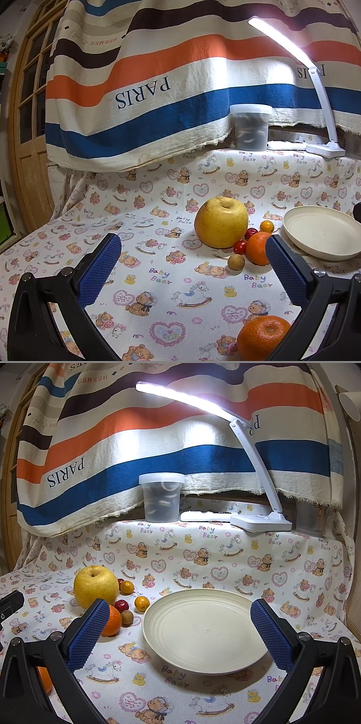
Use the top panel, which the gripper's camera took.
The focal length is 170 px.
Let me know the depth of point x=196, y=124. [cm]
33.1
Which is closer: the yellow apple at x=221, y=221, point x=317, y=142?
yellow apple at x=221, y=221
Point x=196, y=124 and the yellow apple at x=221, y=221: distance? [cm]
20.0
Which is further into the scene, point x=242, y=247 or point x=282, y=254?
point x=242, y=247
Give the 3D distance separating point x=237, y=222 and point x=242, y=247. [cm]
4.1
